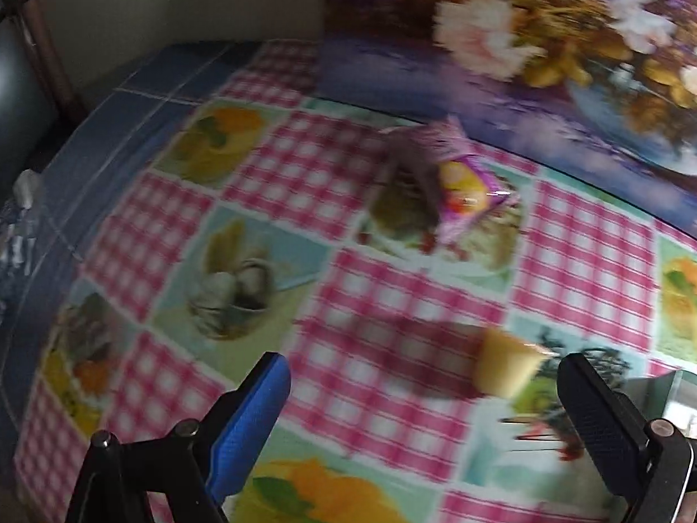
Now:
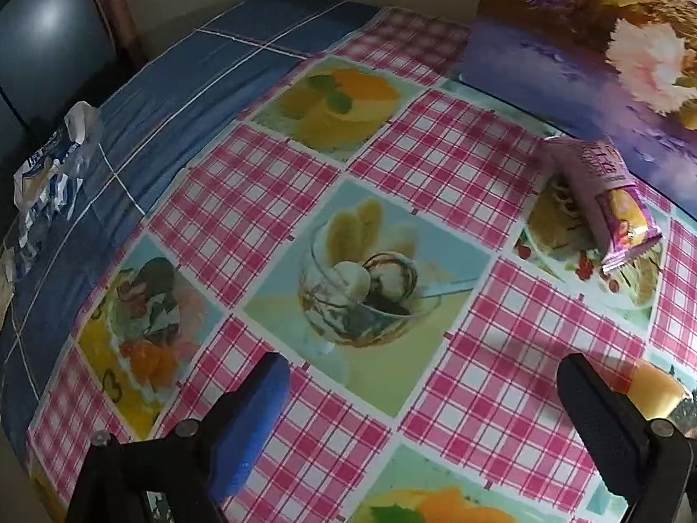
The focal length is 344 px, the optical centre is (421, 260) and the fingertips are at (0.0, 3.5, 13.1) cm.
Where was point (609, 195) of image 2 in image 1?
[437, 169]
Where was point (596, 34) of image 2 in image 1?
[421, 22]
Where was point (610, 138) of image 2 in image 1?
[454, 116]
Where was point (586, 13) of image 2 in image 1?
[410, 6]
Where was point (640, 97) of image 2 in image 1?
[477, 69]
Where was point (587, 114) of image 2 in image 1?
[430, 100]
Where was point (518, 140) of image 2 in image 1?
[367, 139]
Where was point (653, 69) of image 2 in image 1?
[484, 39]
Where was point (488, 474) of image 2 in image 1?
[347, 445]
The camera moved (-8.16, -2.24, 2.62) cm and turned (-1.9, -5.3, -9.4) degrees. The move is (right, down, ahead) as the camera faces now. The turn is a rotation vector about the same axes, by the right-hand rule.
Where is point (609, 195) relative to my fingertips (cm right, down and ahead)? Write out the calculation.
Match in image 1: (437, 169)
Lens distortion: too large to triangulate
Estimated depth: about 20.4 cm
Right of the camera: about 12.7 cm
Down from the camera: about -4.4 cm
Offset = (right, down, depth) - fingertips = (12.7, -4.4, 20.4) - (0.0, 3.5, 13.1) = (12.7, -7.9, 7.3) cm
If I closed now, would that point be between the fingertips? no
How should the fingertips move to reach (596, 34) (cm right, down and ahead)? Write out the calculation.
Match in image 1: (421, 22)
Lens distortion: too large to triangulate
Estimated depth: about 19.9 cm
Right of the camera: about 13.6 cm
Down from the camera: about -17.7 cm
Offset = (right, down, depth) - fingertips = (13.6, -17.7, 19.9) - (0.0, 3.5, 13.1) = (13.6, -21.2, 6.8) cm
If I closed now, would that point be between the fingertips? no
